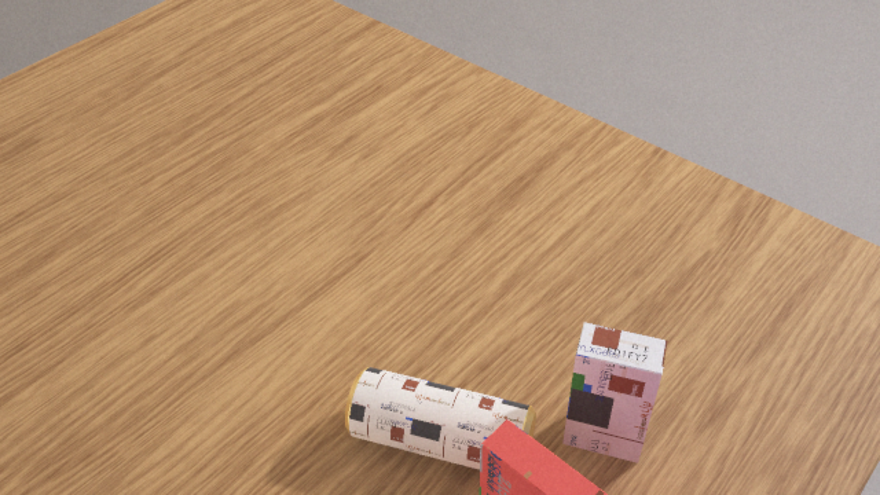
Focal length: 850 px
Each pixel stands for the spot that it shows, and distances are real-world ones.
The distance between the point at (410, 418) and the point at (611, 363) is 149 mm.
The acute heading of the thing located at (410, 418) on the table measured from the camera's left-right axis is 17 degrees.
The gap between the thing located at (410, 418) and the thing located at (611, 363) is 22 mm.
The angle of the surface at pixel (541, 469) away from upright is 90 degrees.
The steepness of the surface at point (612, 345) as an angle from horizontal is 0 degrees.
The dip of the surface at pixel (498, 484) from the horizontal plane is 90 degrees.
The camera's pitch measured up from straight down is 45 degrees.
